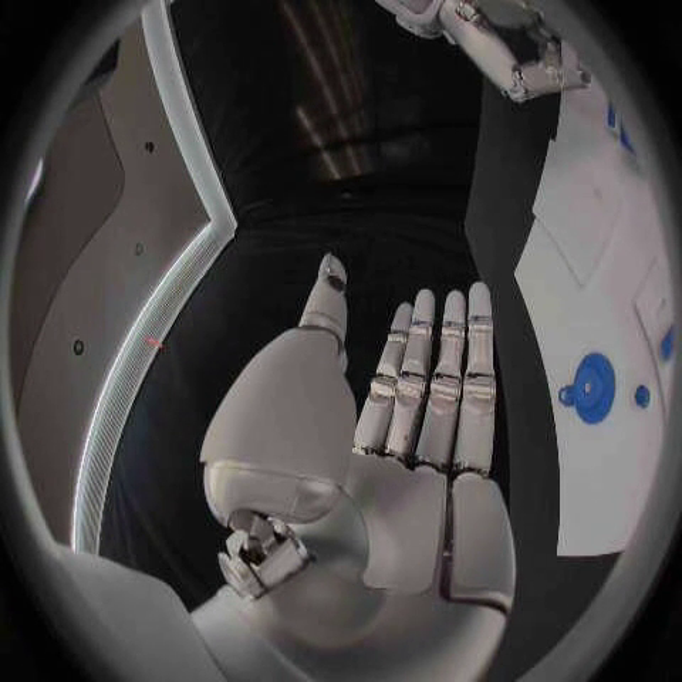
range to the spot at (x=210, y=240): 1.75 meters.
